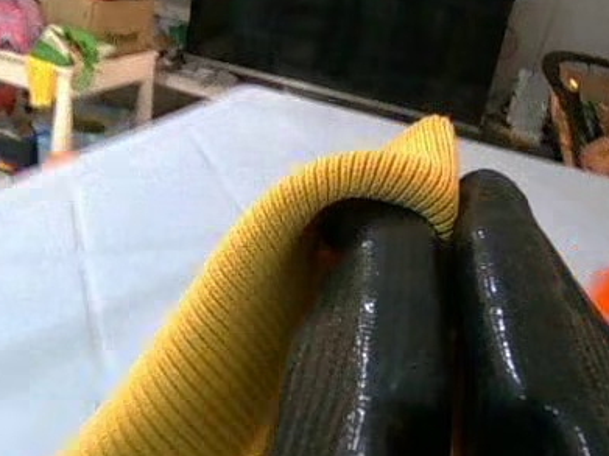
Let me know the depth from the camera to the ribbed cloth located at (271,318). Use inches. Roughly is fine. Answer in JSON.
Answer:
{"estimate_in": 3}
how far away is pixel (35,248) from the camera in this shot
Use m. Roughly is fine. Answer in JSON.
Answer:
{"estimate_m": 0.37}
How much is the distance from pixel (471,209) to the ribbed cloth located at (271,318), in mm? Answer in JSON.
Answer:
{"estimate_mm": 29}
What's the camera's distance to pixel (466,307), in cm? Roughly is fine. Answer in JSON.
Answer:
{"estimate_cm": 7}
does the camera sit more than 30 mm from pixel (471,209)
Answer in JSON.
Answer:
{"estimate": true}
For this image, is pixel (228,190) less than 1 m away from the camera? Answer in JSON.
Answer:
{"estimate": true}
